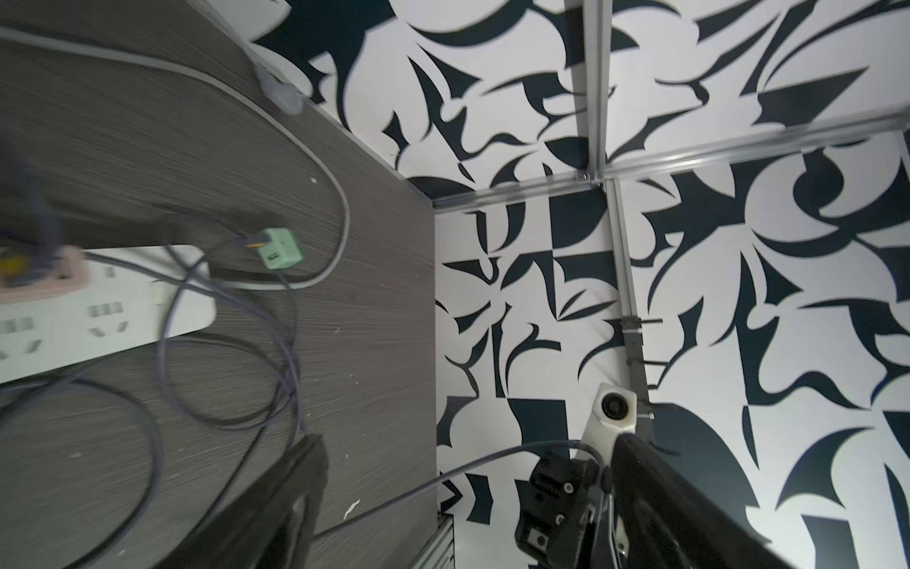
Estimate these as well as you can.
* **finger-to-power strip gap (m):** 0.295
